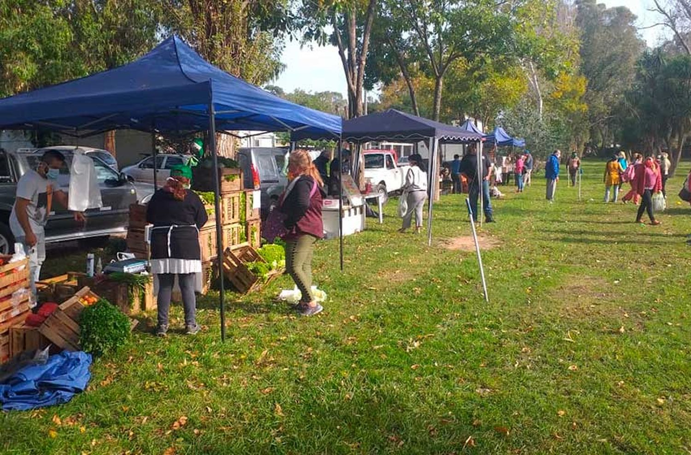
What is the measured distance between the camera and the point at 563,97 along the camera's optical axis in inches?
1812

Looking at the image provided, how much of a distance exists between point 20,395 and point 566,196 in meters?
19.3

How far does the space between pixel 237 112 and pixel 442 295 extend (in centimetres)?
329

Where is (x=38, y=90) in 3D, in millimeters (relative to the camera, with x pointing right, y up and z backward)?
(-3342, 1492, -6129)

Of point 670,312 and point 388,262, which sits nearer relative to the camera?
point 670,312

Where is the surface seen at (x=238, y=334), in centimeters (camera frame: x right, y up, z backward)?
(-104, -104, -546)

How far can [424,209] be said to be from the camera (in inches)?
608

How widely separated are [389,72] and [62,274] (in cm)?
1553

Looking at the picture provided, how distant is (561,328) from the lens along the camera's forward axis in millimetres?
5688

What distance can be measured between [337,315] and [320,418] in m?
2.26

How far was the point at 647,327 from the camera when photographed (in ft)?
18.6

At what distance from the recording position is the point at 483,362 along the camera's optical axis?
15.8 ft

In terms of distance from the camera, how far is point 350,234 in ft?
37.3

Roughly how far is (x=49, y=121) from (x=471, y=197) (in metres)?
9.04

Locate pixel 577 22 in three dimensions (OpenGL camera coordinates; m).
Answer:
(24.80, 21.95, -60.22)

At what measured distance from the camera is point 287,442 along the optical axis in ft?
11.8

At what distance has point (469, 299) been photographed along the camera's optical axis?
22.0 ft

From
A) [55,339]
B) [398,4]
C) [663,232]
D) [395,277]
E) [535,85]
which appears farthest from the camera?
[535,85]

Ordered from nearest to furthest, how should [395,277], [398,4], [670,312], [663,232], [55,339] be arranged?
[55,339], [670,312], [395,277], [663,232], [398,4]

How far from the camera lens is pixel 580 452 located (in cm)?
347

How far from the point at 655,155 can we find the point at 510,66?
20713mm

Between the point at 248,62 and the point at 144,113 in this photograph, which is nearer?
the point at 144,113

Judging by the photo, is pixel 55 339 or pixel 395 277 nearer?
pixel 55 339
